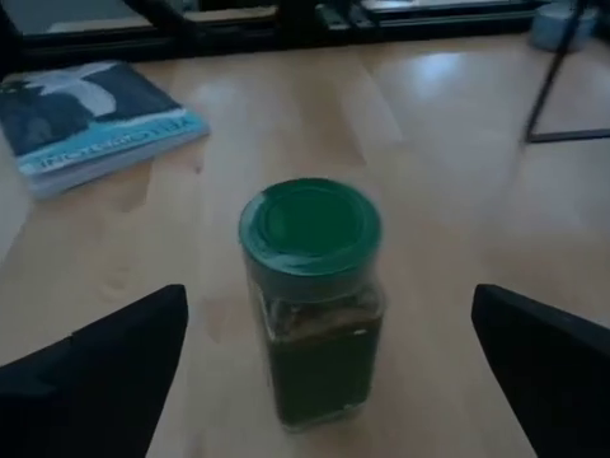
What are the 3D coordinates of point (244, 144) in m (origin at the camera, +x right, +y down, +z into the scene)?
(-0.053, -0.074, 0.360)

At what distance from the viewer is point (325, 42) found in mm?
518

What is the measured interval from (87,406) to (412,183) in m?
0.28

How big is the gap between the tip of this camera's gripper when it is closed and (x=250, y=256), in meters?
0.03

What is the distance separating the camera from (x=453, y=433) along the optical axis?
18.5 centimetres

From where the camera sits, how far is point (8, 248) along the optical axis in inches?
10.71

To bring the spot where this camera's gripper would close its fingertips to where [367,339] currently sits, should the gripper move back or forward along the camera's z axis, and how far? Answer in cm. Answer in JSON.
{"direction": "forward", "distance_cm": 3.7}

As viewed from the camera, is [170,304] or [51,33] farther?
[51,33]

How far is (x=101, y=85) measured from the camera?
1.424ft

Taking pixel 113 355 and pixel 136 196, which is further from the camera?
pixel 136 196

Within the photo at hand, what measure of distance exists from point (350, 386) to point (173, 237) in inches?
6.47

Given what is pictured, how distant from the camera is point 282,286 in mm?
120

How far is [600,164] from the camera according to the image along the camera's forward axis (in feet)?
1.08

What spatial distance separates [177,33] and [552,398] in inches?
21.04

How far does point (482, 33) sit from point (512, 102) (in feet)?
0.61

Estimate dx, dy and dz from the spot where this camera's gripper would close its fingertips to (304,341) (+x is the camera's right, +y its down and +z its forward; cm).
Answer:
(-0.7, 1.8, 2.5)

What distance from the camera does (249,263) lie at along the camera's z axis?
0.409ft

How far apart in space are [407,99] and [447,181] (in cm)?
13.3

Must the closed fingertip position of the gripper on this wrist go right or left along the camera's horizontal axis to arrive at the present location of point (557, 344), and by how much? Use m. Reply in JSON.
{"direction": "right", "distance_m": 0.040}

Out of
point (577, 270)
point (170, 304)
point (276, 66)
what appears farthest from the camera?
point (276, 66)

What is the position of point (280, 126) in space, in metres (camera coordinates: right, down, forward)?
(-0.023, -0.095, 0.381)

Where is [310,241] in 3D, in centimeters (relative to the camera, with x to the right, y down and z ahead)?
(0.2, 0.4, 12.5)

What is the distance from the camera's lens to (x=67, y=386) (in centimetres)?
5.9

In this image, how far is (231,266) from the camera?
25.8 cm

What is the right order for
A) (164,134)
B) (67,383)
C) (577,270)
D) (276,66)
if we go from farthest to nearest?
(276,66)
(164,134)
(577,270)
(67,383)

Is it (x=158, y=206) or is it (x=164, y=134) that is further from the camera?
(x=164, y=134)
